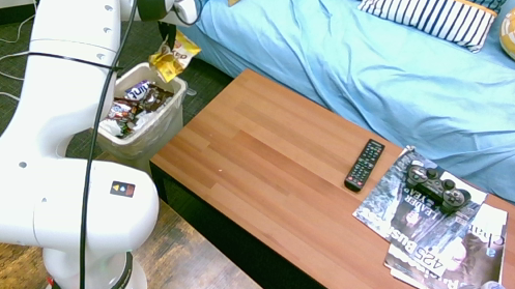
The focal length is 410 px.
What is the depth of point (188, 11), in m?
1.079
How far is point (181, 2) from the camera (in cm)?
106.5
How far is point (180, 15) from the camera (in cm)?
109.5
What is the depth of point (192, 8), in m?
1.090
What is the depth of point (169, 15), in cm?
112.2
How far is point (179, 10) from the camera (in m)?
1.089
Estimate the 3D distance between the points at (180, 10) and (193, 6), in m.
0.036
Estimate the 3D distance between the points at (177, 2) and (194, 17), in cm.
6.4
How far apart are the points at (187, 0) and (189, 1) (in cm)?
0.7
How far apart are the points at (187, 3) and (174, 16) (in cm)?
5.8
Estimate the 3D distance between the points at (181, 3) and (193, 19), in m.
0.058
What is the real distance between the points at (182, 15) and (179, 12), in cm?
1.2
